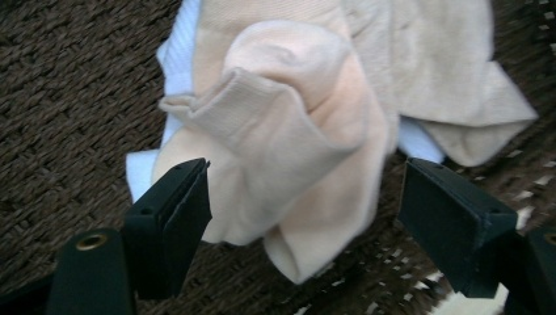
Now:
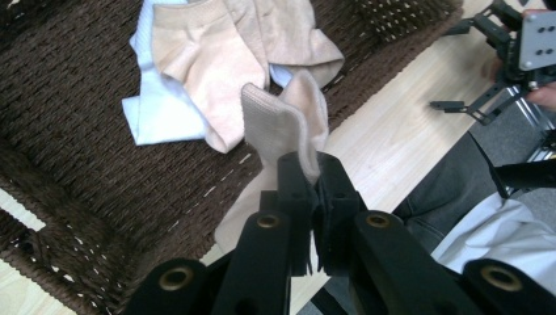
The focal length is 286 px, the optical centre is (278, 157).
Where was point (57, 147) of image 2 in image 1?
[1, 228]
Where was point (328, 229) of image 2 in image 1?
on the gripper
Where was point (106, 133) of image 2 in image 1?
[94, 208]
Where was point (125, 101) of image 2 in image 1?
[131, 158]
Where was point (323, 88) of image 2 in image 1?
[475, 167]
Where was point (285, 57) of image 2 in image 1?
[429, 106]
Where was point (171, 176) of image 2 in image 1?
[194, 295]
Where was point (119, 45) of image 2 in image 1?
[140, 57]
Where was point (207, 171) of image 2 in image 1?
[259, 291]
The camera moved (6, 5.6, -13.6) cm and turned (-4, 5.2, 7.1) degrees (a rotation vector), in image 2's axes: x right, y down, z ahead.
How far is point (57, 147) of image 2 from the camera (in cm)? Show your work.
Same point in image 1: (1, 228)
Lens distortion: small
Corrected for the turn = (1, 228) rotated by (4, -5.2, -7.1) degrees = (-37, 251)
Parallax in y = 251 − 147 = 104 px
Pixels from centre = 251 − 157 = 94 px
Depth = (focal length × move down − pixels from centre × move ahead) / parallax = (286 × 5.6 − 94 × (-13.6)) / 104 = (1601.6 − (-1278.4)) / 104 = 2880 / 104 = 27.7 cm
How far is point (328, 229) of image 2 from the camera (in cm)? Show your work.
Same point in image 1: it moves with the camera, so can't triangulate
Depth ≈ 8.1 cm
